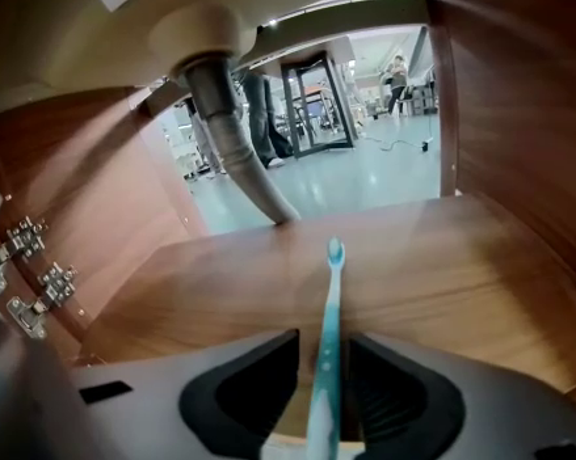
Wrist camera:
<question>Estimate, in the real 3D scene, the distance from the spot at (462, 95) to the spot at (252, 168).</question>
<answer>about 28.9 centimeters</answer>
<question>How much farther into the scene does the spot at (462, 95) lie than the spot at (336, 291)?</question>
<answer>about 2.9 centimeters</answer>
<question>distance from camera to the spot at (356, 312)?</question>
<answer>about 12.5 centimeters</answer>
